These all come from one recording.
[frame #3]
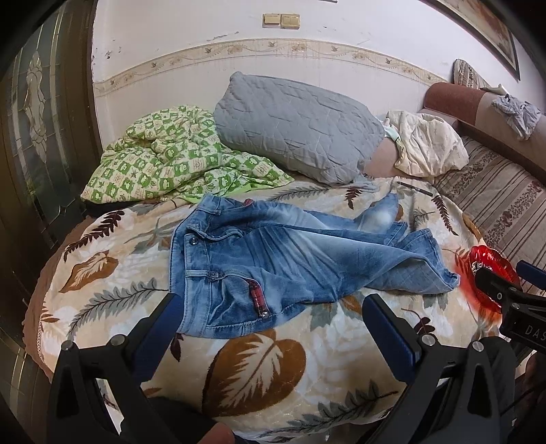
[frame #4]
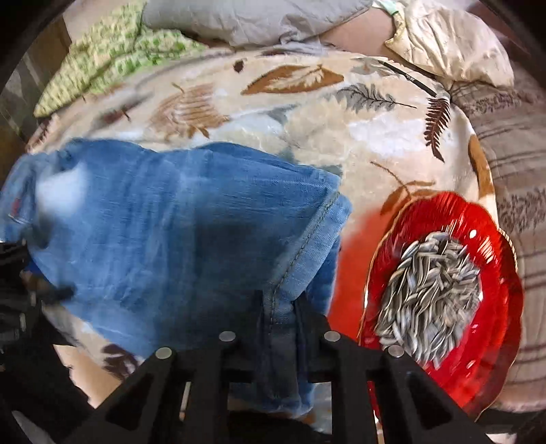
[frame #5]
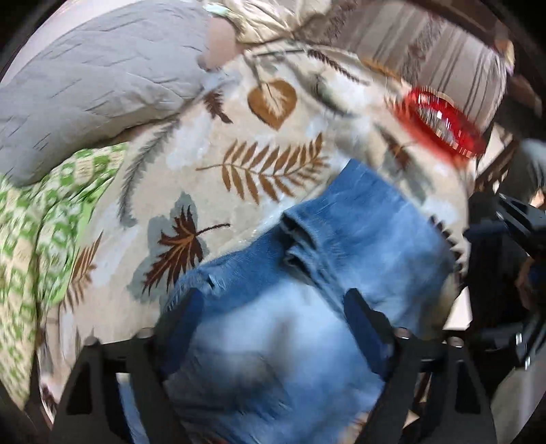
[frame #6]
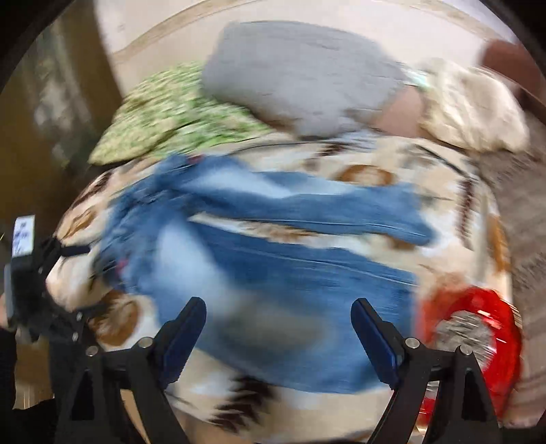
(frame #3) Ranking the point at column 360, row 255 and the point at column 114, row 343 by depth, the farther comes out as the point at column 360, row 255.
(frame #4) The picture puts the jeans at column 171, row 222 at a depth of 14.2 centimeters.
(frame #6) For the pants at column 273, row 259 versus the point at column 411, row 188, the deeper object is the point at column 411, row 188.
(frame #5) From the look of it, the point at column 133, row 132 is 33.8 centimeters from the camera.
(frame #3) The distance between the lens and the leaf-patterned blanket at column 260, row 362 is 23.1 centimeters.
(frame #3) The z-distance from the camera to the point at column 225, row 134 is 63.0 centimeters.
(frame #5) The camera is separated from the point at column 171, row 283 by 22.0 centimeters.
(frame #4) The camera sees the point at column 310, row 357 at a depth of 7.0 centimeters.
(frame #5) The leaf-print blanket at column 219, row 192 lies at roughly 26.4 centimeters from the camera.
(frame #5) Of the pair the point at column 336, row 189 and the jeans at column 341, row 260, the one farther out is the point at column 336, row 189.
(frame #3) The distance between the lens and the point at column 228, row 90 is 66.3 centimeters.
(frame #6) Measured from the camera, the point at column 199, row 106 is 51.8 centimeters away.
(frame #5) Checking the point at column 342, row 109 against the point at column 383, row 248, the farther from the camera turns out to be the point at column 342, row 109.
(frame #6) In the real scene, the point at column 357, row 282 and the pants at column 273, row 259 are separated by 11.1 centimeters, point to point.
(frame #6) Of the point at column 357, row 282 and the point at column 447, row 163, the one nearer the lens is the point at column 357, row 282.
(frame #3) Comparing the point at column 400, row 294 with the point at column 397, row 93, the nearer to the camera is the point at column 400, row 294.
